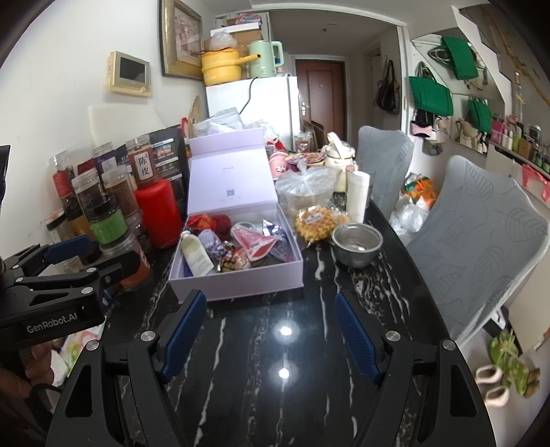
How much more depth does point <246, 135> have than the open lavender box located at <237, 279>? Answer: 0.250m
Find the depth of the black tabletop located at <275, 360>. Answer: 0.248m
What's the as-the-crow-flies distance from the open lavender box located at <237, 279> to the knotted plastic bag located at <305, 185>? Answer: 0.271m
Using depth, how far is the black tabletop located at <275, 360> from the white paper roll located at <358, 196>? Answer: 0.386m
Which is the more faraway one, the white paper roll located at <358, 196> or point <344, 93>? Answer: Point <344, 93>
How far is the red bottle located at <158, 213> from me, looking through this camera? Answer: 0.427m
How long would a straight line from point <336, 110> to the red bottle located at <158, 213> be? Answer: 3.937m
